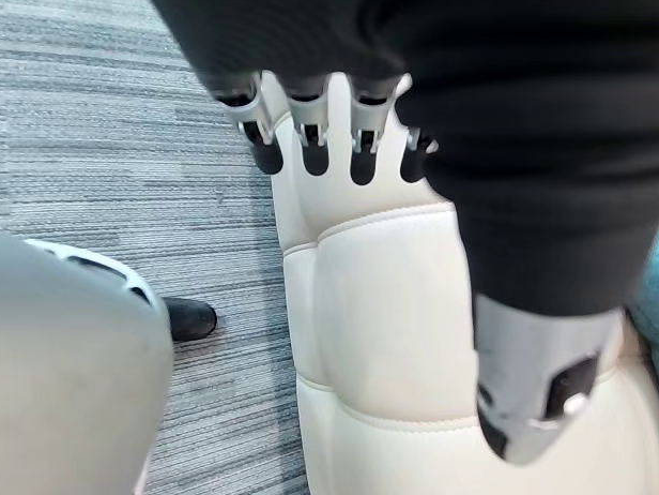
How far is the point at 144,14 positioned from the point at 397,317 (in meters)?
0.703

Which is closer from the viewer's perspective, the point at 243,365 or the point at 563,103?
the point at 563,103

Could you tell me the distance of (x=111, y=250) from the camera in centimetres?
52.2

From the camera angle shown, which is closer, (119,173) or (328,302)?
(328,302)

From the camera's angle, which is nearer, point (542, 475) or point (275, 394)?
point (542, 475)

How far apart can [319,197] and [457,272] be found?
15.4cm

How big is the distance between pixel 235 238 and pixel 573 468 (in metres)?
0.540

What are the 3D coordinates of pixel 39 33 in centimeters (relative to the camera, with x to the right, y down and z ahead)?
(-47.4, -34.8, 54.6)

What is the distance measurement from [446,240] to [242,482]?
517mm

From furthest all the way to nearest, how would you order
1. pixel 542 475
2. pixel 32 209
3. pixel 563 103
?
1. pixel 32 209
2. pixel 542 475
3. pixel 563 103

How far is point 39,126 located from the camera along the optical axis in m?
0.521

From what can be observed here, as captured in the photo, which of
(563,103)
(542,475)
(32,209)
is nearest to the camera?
(563,103)

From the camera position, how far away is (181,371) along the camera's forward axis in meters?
0.521

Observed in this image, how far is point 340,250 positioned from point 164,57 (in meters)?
0.545

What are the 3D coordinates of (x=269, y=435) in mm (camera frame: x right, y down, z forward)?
(-102, 319, 544)

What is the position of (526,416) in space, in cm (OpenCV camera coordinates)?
(4.4, 3.8, 6.9)

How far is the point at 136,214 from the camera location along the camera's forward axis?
542mm

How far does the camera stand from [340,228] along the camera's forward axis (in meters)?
0.307

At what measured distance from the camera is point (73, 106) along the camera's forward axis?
0.542 metres

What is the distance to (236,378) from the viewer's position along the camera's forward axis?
1.788 feet

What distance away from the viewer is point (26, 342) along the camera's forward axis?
0.151m

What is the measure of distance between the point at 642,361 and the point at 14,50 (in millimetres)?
970

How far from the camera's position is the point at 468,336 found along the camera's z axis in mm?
263
